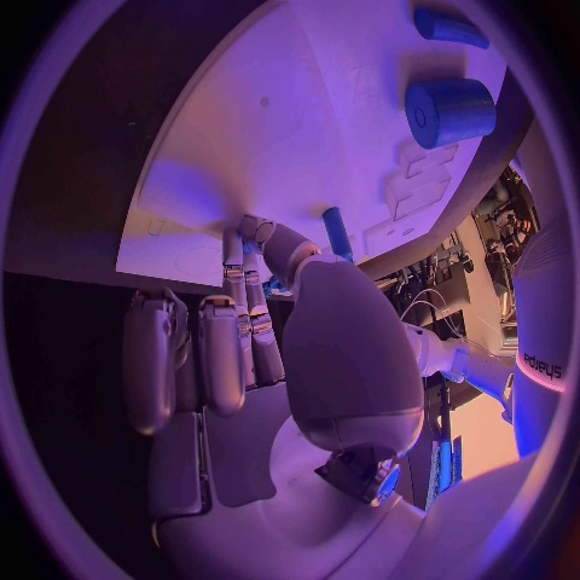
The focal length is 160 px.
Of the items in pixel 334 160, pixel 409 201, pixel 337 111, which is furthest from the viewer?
pixel 409 201

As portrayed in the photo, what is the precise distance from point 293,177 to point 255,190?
27 mm

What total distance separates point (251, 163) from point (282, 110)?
0.104 ft

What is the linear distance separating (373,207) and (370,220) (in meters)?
0.026

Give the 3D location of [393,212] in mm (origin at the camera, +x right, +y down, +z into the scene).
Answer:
(115, -66, 144)

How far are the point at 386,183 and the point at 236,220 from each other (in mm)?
143

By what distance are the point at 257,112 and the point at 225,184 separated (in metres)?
0.043

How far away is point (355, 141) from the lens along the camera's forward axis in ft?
0.283

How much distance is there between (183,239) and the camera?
0.129 metres

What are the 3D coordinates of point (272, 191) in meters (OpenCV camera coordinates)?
(-0.010, -0.057, 0.110)

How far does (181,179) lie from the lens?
0.076 m

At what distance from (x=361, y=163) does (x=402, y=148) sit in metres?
0.039

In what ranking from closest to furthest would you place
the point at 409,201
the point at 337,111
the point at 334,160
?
the point at 337,111 < the point at 334,160 < the point at 409,201

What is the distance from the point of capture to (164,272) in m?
0.163

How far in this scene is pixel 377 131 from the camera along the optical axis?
78 mm

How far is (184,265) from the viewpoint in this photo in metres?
0.166

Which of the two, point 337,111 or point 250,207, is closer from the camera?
point 337,111

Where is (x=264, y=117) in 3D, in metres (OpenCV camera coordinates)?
(-0.011, -0.069, 0.064)

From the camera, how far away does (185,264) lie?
0.538ft

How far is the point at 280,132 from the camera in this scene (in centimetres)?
7.3

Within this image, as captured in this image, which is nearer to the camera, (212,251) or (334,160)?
(334,160)

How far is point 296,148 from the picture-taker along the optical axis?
0.277 feet
